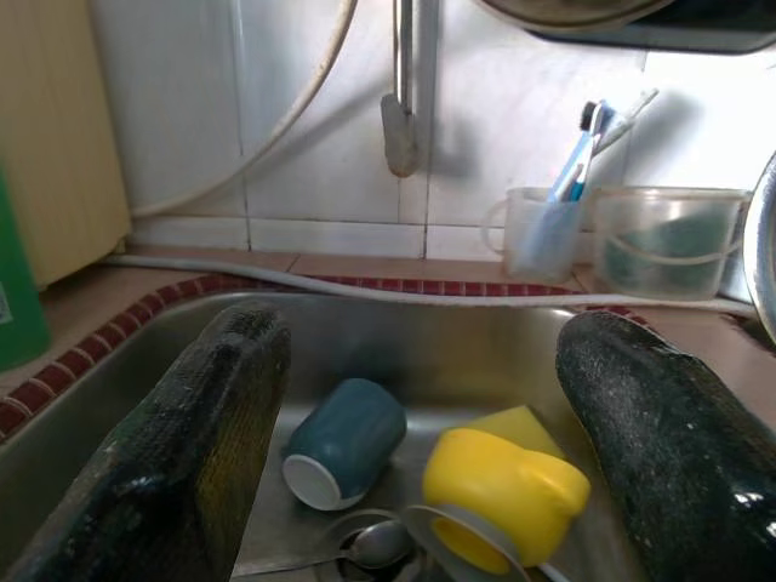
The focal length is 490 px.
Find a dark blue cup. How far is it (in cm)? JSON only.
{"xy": [346, 441], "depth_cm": 38.6}
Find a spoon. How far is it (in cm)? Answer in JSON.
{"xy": [363, 548], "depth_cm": 37.4}
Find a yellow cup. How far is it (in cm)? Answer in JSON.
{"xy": [505, 491], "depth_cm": 31.1}
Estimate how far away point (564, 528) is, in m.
0.314
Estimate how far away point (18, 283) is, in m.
0.296
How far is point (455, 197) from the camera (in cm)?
49.2
